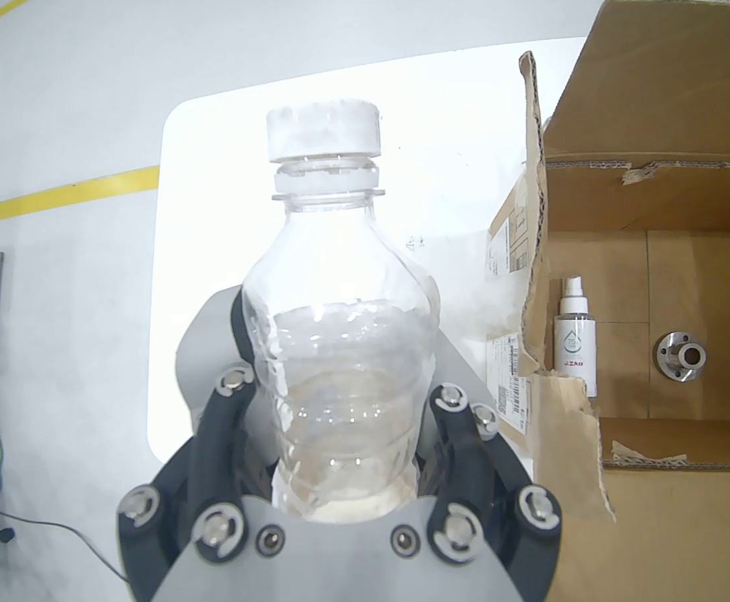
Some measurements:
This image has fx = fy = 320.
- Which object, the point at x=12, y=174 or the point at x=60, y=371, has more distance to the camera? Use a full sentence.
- Out of the point at x=12, y=174 and the point at x=60, y=371, the one further from the camera is the point at x=12, y=174.
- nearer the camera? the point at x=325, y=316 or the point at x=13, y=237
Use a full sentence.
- Depth-wise, of the point at x=325, y=316 and the point at x=13, y=237, the nearer is the point at x=325, y=316.
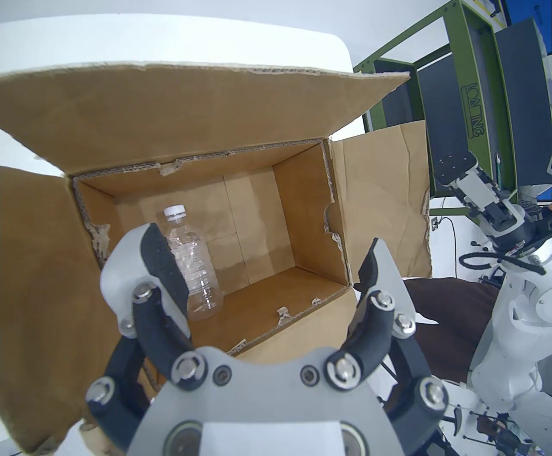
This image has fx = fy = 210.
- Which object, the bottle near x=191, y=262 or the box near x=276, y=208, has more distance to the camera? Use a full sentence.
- Out of the bottle near x=191, y=262 and the box near x=276, y=208, the one further from the camera is the box.
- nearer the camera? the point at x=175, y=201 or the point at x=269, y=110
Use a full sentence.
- Depth-wise, of the point at x=175, y=201 and the point at x=269, y=110, the nearer is the point at x=269, y=110.
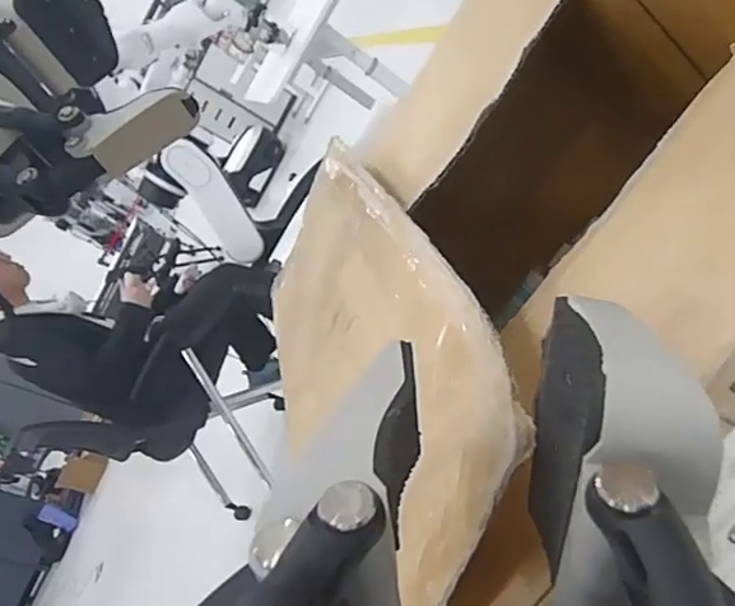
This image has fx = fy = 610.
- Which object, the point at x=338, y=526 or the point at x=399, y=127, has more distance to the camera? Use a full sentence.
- Out of the point at x=338, y=526 and the point at x=399, y=127, the one further from the camera is the point at x=399, y=127.
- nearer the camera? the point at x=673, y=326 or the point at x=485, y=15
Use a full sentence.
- Depth-wise, of the point at x=673, y=326 and the point at x=485, y=15, the nearer is the point at x=673, y=326.
